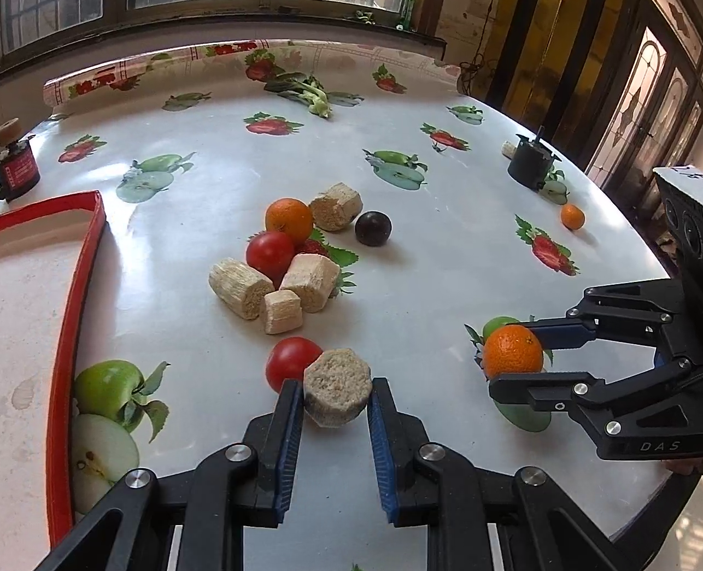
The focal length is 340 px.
Tell me the distance from the camera to the spot at (x=392, y=290). (in mm)
238 millimetres
Estimate the camera's range to the spot at (x=540, y=429). (in mm)
181 millimetres
For this image, is the spot at (x=87, y=292) less than 400 millimetres away from the camera? (yes/no)
yes
From where the camera stands, is the spot at (x=214, y=288) or the spot at (x=581, y=139) closer?
the spot at (x=214, y=288)
How far into the scene is the spot at (x=550, y=68), counting from the camera in mm?
1024 millimetres
How far does the camera sit from the spot at (x=332, y=98) in mm?
518 millimetres
